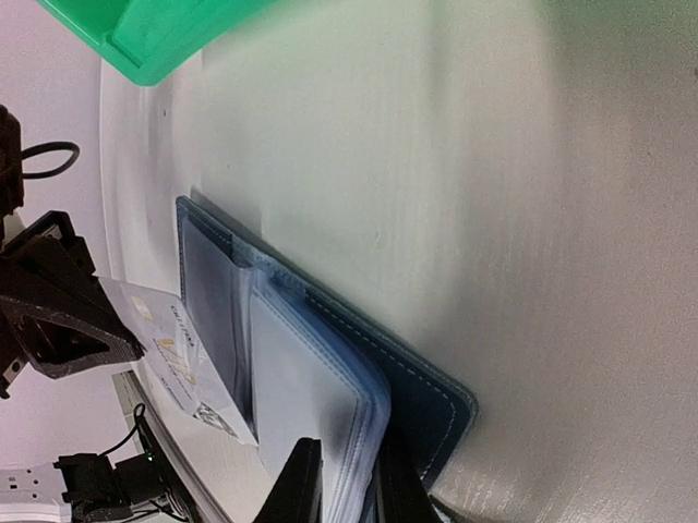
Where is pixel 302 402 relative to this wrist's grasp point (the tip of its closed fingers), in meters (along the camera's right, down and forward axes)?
(-0.011, -0.010, 0.013)

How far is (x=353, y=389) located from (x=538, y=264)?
0.050 m

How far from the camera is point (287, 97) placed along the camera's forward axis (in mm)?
105

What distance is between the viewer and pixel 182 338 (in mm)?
133

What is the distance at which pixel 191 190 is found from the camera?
0.567 ft

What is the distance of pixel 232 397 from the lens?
15.5 cm

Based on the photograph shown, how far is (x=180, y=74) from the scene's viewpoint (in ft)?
0.551

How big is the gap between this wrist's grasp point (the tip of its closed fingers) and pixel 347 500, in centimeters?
1.9

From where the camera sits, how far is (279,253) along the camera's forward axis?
0.398 feet

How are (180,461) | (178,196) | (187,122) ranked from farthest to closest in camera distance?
(180,461)
(178,196)
(187,122)

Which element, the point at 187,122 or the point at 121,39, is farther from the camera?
the point at 187,122

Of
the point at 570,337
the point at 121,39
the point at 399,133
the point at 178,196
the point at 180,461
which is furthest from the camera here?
the point at 180,461

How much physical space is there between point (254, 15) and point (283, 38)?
0.078ft

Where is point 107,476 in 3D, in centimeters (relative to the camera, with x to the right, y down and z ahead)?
(-29.0, 26.6, 35.0)

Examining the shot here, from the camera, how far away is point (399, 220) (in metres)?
0.083

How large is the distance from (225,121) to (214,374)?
10.0cm

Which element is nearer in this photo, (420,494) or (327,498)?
(420,494)

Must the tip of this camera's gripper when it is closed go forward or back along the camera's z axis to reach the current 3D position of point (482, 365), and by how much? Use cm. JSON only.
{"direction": "back", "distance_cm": 2.1}

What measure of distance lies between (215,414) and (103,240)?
0.439 meters

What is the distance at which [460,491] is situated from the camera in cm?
8.2

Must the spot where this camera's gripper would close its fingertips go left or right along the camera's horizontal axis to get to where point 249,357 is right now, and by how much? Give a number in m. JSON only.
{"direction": "left", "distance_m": 0.034}

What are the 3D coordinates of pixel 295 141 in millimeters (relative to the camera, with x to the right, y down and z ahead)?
(-14, -35, 105)

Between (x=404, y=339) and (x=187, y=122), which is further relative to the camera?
(x=187, y=122)

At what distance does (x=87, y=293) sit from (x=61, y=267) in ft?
0.072

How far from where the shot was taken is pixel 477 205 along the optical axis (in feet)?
0.223

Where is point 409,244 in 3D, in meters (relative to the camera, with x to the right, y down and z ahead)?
(0.015, -0.004, 0.082)

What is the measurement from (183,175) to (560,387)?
0.183m
